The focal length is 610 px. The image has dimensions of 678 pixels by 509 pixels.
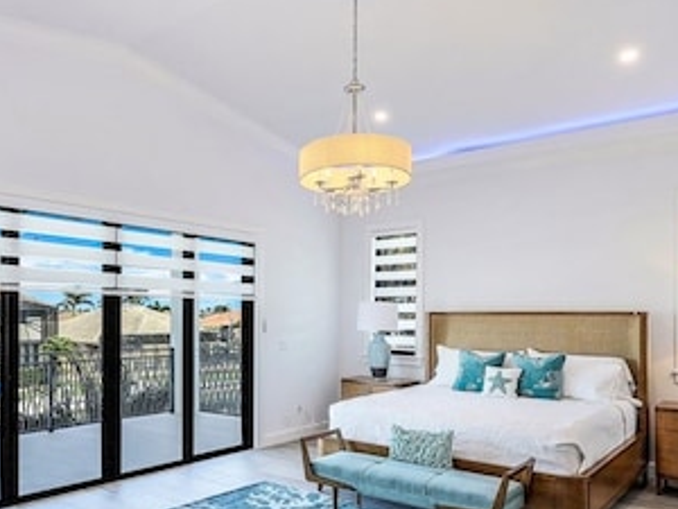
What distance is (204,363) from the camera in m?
5.75

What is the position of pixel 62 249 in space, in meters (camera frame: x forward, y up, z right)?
(4.53, 0.03, -2.15)

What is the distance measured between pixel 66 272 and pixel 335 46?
265cm

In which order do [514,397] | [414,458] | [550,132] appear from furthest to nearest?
[550,132] > [514,397] > [414,458]

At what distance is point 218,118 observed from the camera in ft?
19.5

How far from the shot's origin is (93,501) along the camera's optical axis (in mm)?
4207

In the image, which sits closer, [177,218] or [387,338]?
[177,218]

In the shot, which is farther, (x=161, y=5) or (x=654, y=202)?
(x=654, y=202)

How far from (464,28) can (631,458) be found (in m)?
3.37

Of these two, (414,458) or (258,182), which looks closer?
(414,458)

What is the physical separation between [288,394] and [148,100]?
329cm

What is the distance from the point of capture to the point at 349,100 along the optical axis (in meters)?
5.62

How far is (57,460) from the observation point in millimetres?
4733

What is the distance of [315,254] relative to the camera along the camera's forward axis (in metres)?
7.13

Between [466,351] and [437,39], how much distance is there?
2755mm

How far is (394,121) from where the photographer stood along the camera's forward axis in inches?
235

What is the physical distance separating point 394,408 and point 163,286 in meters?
2.23

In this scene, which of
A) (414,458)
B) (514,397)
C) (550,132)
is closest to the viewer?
(414,458)

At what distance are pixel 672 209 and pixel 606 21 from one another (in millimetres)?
2001

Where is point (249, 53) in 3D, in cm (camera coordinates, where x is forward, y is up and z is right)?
(495, 155, -73)

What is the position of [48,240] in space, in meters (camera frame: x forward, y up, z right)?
(4.46, 0.10, -2.22)

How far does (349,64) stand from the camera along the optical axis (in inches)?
200

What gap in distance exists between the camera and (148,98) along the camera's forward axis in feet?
17.3
